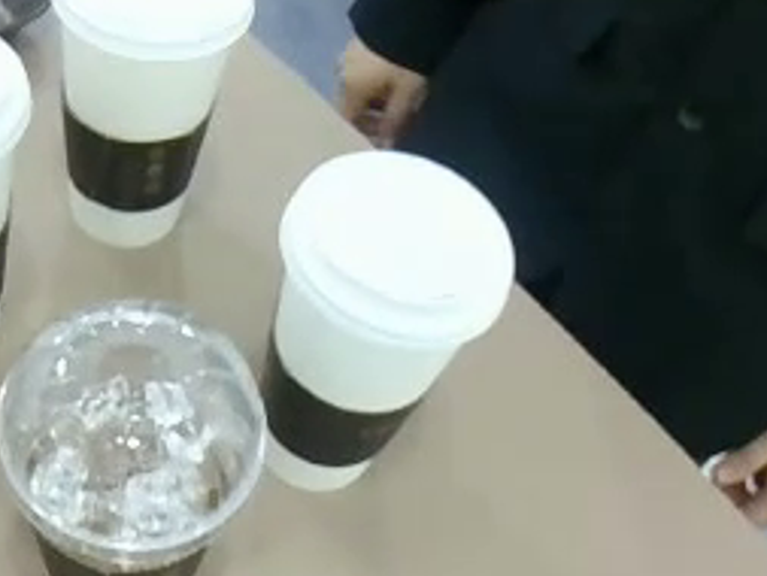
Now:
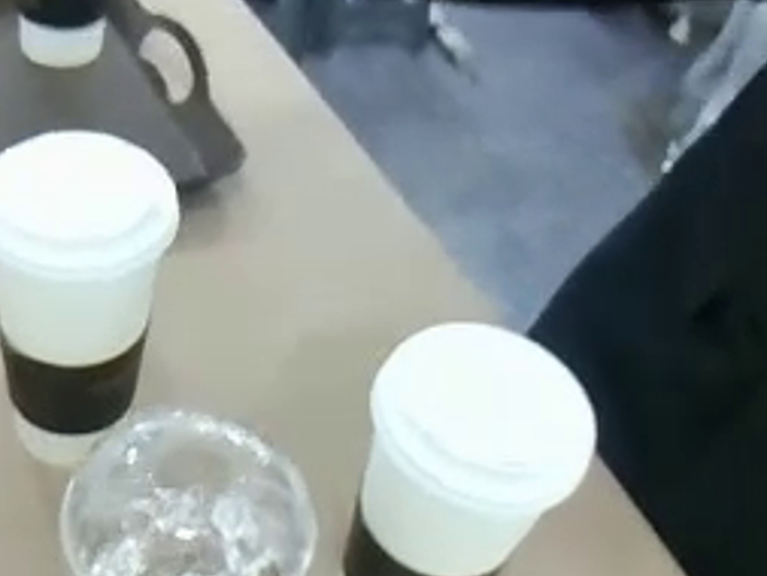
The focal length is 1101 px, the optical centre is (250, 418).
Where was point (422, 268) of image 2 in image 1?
[248, 68]
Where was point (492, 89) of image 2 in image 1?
out of view
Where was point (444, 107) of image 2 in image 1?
out of view
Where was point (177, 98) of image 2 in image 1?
out of view
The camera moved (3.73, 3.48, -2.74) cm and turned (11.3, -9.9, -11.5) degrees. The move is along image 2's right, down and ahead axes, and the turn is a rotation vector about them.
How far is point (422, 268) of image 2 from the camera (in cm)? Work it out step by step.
In image 1: (248, 68)
Lens distortion: too large to triangulate
Depth ≈ 70.8 cm
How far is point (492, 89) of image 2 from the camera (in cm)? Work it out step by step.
In image 1: out of view, so can't triangulate
Depth ≈ 246.5 cm
